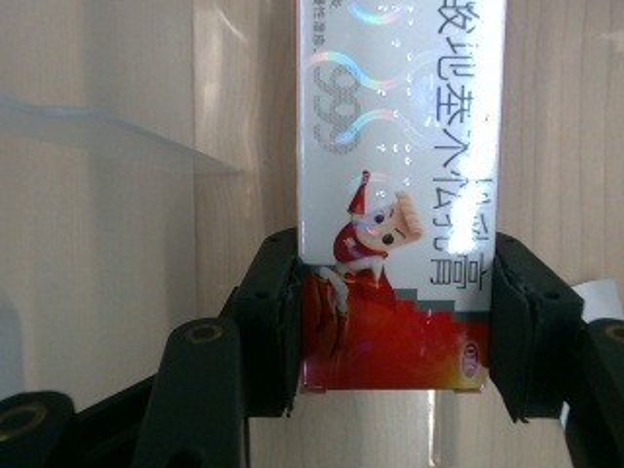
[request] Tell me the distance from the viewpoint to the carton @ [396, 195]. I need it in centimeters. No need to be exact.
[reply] Close to 7 centimeters.
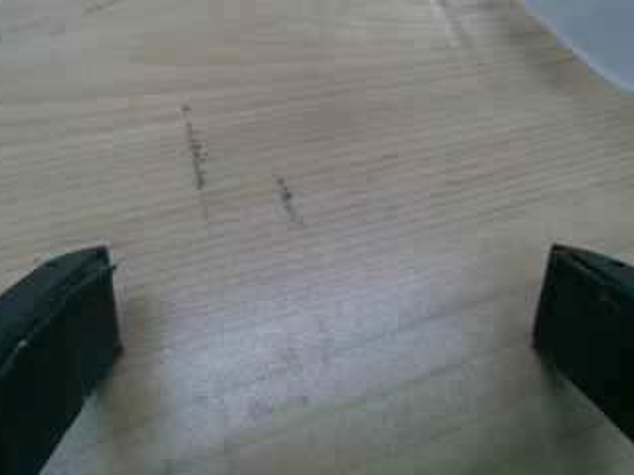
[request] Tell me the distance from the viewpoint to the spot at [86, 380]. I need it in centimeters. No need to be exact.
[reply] Close to 7 centimeters.
